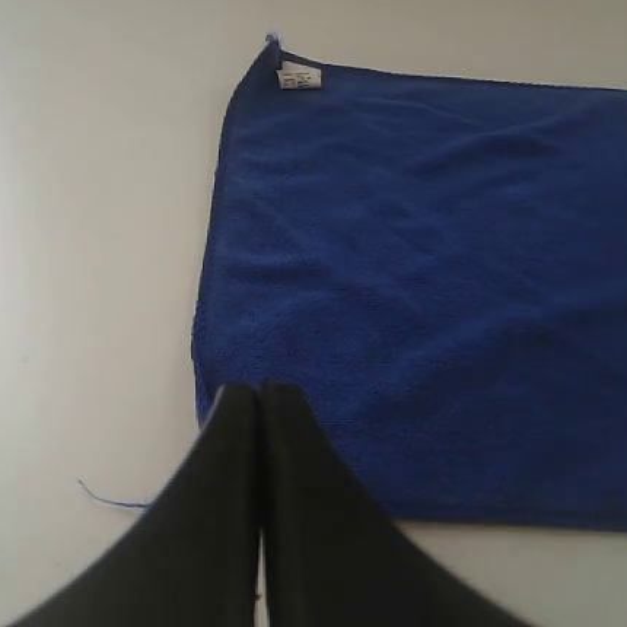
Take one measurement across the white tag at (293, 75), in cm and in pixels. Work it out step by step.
Real span ≈ 2.6 cm
Edges: (277, 75), (321, 75)
Apparent span = 321 - 277 = 44 px
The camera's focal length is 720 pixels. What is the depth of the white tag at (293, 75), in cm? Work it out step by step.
Distance from the camera = focal length · real span / apparent span = 720 · 2.6 / 44 = 42.5 cm
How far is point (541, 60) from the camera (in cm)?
46.0
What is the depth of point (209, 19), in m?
0.480
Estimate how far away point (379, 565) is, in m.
0.068
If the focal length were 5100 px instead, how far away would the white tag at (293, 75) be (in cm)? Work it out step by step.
Distance from the camera = focal length · real span / apparent span = 5100 · 2.6 / 44 = 301.4 cm
